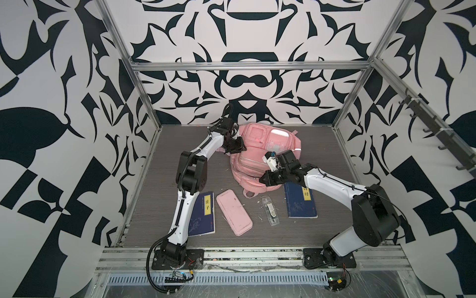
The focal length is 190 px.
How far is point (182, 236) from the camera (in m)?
0.658
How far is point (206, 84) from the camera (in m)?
1.058
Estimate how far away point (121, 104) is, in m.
0.907
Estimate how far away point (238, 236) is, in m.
0.808
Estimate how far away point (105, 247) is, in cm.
78.5
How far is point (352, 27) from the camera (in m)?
0.839
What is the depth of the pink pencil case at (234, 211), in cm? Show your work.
Physical span: about 20.7 cm
Edges: (222, 191), (246, 231)
Apparent span = sqrt((246 - 222)^2 + (231 - 191)^2) = 47 px
Distance = focal length * physical span / apparent span = 190 * 20.7 / 47 = 83.7 cm
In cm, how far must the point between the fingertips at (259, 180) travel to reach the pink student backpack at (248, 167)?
11.9
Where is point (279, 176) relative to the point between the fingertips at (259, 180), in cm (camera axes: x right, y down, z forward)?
6.6, -3.8, -11.8
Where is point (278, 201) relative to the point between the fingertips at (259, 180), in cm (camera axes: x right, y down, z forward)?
9.3, 10.7, 3.6
